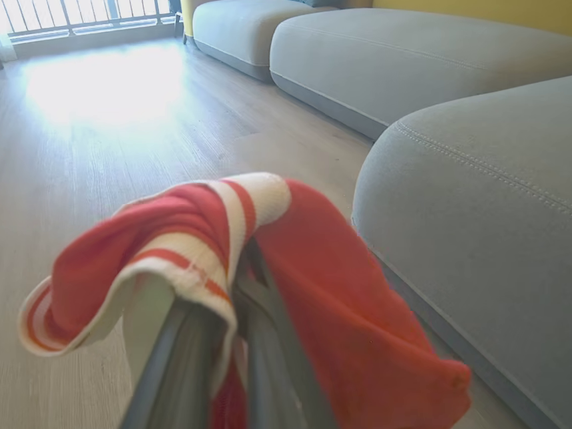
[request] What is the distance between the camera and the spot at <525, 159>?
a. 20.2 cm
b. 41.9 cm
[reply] b. 41.9 cm
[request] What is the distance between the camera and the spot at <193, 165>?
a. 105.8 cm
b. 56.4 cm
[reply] a. 105.8 cm
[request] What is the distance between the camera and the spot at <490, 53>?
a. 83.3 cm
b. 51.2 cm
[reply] a. 83.3 cm
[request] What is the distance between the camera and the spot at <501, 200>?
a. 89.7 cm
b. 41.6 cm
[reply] b. 41.6 cm
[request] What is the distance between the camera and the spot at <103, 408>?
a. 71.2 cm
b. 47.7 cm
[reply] b. 47.7 cm
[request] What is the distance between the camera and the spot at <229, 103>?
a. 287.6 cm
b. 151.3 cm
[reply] b. 151.3 cm
